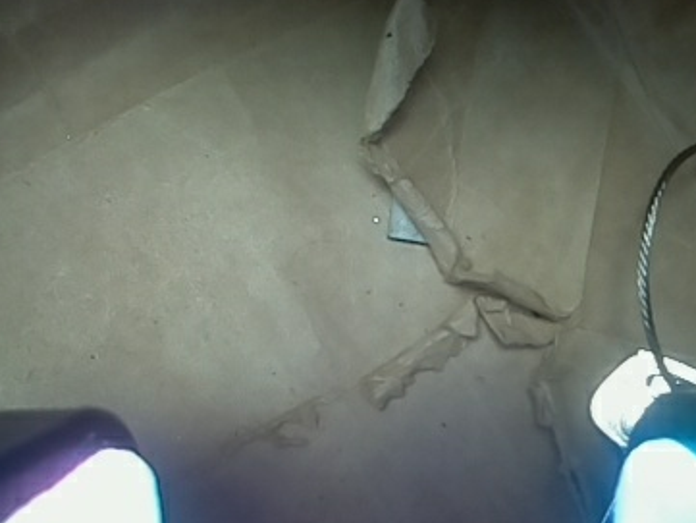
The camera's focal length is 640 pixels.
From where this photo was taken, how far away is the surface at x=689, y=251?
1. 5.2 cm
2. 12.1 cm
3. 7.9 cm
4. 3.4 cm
2
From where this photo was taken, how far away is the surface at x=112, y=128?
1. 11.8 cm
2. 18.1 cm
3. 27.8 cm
1
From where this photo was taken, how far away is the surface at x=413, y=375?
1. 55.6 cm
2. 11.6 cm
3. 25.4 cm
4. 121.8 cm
2
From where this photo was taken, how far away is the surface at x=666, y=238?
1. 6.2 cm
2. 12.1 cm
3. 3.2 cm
2
